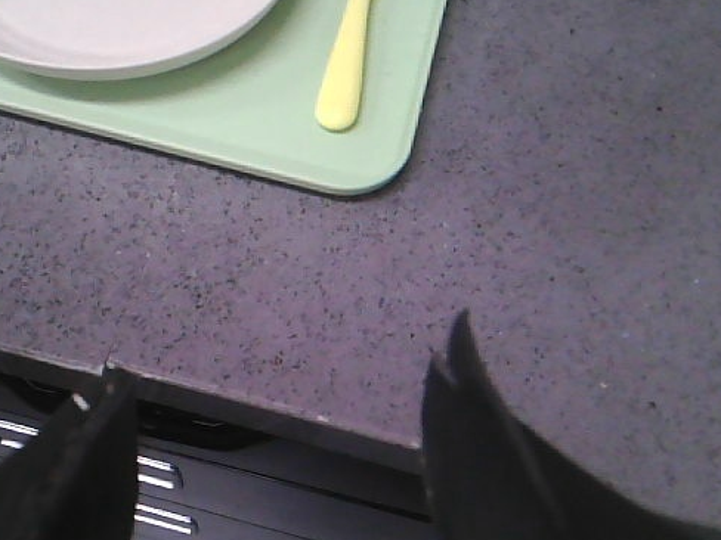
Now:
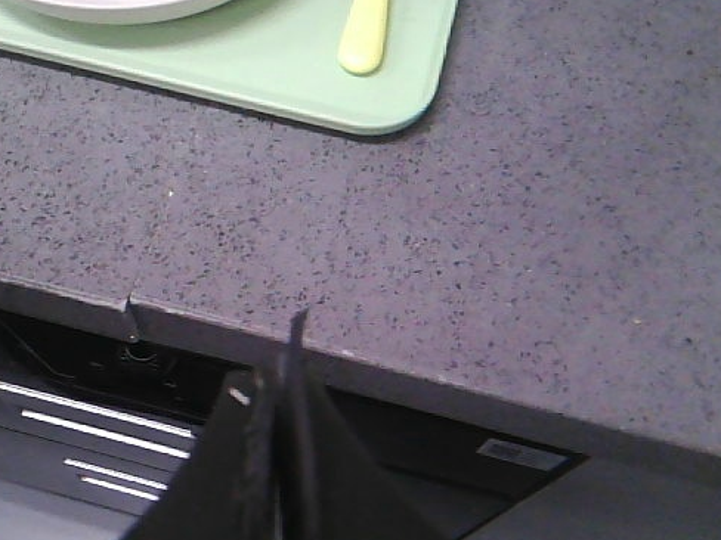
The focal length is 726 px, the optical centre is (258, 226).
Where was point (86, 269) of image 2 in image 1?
[63, 333]
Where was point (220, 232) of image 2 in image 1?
[198, 294]
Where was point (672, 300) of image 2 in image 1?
[638, 364]
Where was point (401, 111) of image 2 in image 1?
[376, 170]
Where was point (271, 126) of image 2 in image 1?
[248, 183]
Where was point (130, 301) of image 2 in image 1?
[107, 366]
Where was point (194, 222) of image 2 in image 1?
[171, 283]
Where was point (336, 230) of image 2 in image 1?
[311, 292]
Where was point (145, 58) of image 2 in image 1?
[122, 113]
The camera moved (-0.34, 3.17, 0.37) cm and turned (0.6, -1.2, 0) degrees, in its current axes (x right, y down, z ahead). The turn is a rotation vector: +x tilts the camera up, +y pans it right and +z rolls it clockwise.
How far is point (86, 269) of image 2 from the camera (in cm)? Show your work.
Same point in image 1: (63, 333)
Lens distortion: small
Without the rotation = (63, 333) rotated by (-0.6, 1.2, 0) degrees = (79, 340)
Parallax in y = 340 − 269 = 71 px
Pixels from centre = 340 − 226 = 114 px
Depth = (focal length × move down − pixels from centre × move ahead) / parallax = (726 × 3.17 − 114 × 0.37) / 71 = (2301.42 − 42.18) / 71 = 2259.24 / 71 = 31.8 cm
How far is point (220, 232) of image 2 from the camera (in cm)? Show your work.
Same point in image 1: (198, 294)
Lens distortion: small
Without the rotation = (198, 294) rotated by (-0.6, 1.2, 0) degrees = (213, 302)
Parallax in y = 302 − 232 = 70 px
Pixels from centre = 302 − 226 = 76 px
Depth = (focal length × move down − pixels from centre × move ahead) / parallax = (726 × 3.17 − 76 × 0.37) / 70 = (2301.42 − 28.12) / 70 = 2273.3 / 70 = 32.5 cm
